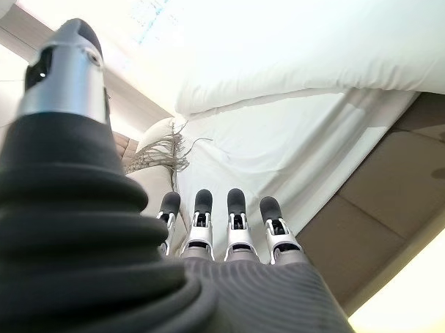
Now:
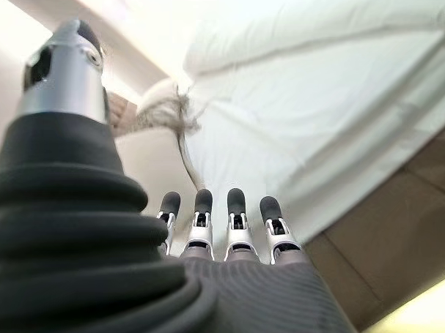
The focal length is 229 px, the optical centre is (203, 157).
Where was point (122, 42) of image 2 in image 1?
[124, 86]
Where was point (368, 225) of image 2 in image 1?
[314, 243]
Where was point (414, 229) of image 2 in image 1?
[345, 244]
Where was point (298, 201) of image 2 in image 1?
[259, 226]
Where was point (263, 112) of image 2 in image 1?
[232, 152]
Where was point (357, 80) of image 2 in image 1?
[291, 129]
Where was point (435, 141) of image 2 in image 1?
[358, 172]
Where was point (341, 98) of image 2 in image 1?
[281, 143]
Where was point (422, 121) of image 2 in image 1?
[345, 156]
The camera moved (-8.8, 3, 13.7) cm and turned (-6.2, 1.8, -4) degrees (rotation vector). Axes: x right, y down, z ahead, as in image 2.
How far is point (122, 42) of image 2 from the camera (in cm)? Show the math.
Same point in image 1: (124, 86)
Lens distortion: small
Corrected for the turn = (124, 86) rotated by (6.2, -1.8, 4) degrees = (119, 51)
Shift in y = 51 - 42 = 9 px, too small to triangulate
Depth ≈ 265.0 cm
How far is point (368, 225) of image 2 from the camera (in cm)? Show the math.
Same point in image 1: (314, 243)
Lens distortion: too large to triangulate
Depth ≈ 47.8 cm
